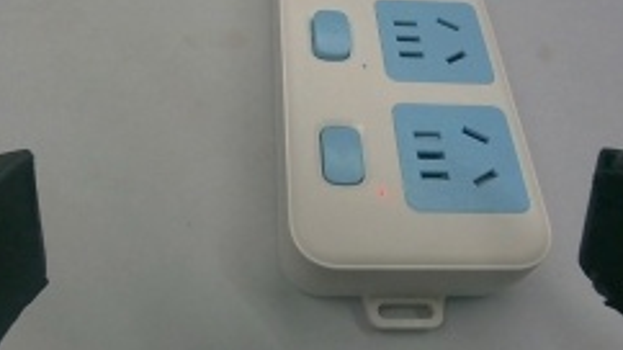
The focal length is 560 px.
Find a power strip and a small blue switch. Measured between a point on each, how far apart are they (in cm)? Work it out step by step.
Power strip: pixel (408, 68), depth ≈ 17.1 cm
Small blue switch: pixel (341, 155), depth ≈ 15.3 cm
Difference in the image plane ≈ 3.5 cm
Depth difference = 17.1 - 15.3 = 1.8 cm
Distance = √(difference in the image plane² + depth difference²) = √(3.5² + 1.8²) = 3.9 cm
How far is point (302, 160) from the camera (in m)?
0.153
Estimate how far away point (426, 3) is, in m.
0.186
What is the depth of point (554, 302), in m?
0.166
